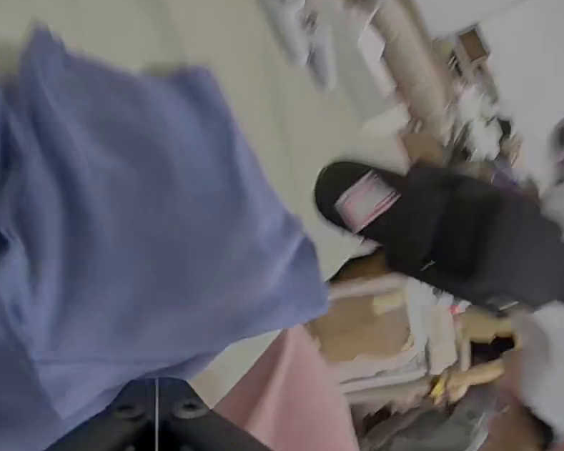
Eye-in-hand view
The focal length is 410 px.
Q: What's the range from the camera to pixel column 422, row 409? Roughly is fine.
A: ~1.38 meters
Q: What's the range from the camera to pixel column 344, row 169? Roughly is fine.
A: ~0.19 meters
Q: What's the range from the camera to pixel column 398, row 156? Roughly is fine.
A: ~0.97 meters
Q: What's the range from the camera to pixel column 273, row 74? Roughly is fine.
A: ~0.43 meters
